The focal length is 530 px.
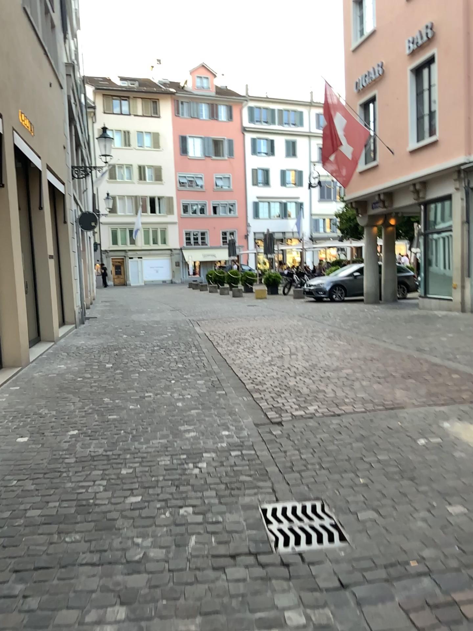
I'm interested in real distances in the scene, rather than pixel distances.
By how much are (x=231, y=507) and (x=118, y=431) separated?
1.68 metres

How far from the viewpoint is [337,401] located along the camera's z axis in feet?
16.2

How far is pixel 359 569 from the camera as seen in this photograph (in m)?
2.31

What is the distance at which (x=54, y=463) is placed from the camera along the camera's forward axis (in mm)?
3641

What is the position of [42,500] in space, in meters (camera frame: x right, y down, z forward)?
(-1.12, 1.11, 3.03)

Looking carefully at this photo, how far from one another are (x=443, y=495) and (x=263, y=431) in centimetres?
163

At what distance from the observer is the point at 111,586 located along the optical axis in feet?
7.20

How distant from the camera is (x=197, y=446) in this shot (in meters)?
3.97

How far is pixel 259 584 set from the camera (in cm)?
221

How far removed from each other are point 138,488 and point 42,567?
91 cm

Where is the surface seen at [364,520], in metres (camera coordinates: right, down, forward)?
(0.68, 1.11, 2.76)

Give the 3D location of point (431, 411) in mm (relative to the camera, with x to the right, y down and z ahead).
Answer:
(1675, 882, 4496)

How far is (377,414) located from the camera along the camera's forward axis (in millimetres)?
4555

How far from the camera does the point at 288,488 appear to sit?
321 centimetres

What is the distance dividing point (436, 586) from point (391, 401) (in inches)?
110

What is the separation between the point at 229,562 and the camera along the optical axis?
93.7 inches
